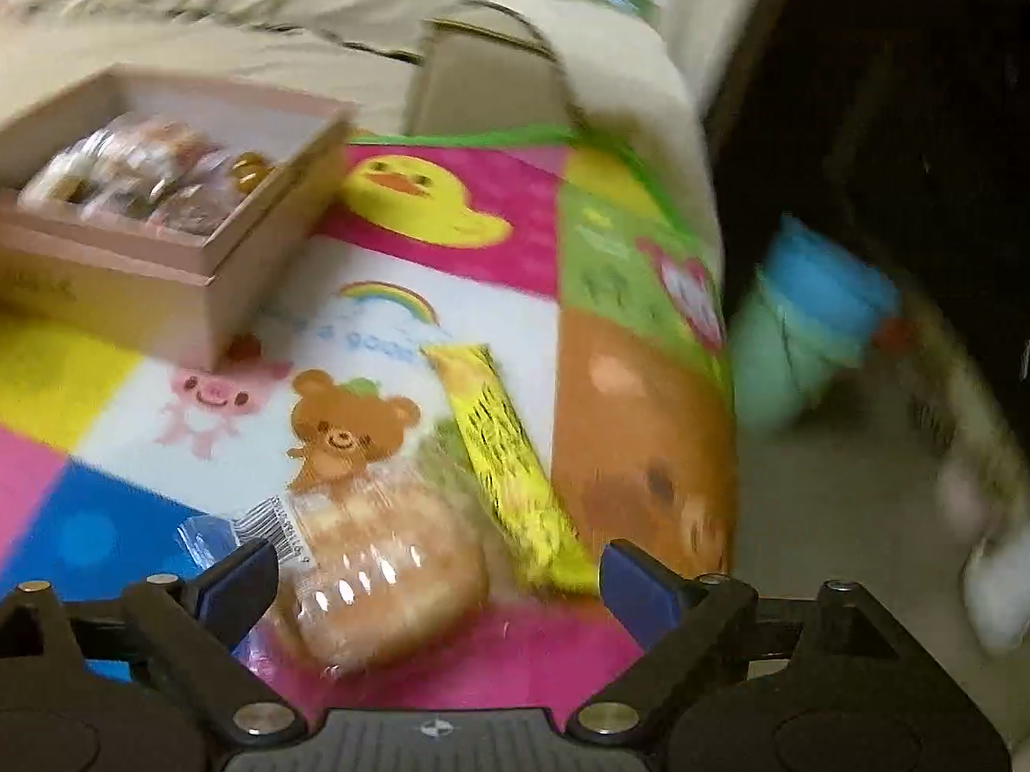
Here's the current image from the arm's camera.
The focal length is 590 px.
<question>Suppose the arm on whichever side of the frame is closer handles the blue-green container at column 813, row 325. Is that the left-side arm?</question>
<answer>no</answer>
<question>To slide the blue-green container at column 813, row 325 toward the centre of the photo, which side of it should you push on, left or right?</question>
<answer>right</answer>
